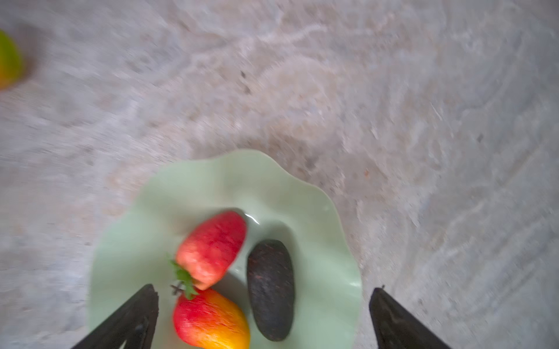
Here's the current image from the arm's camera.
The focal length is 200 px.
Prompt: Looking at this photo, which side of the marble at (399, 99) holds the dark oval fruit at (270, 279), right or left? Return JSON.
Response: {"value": "left"}

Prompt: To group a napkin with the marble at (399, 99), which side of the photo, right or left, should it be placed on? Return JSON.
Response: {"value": "right"}

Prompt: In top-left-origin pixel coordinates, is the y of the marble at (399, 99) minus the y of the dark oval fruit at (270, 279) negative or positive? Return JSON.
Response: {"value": "negative"}

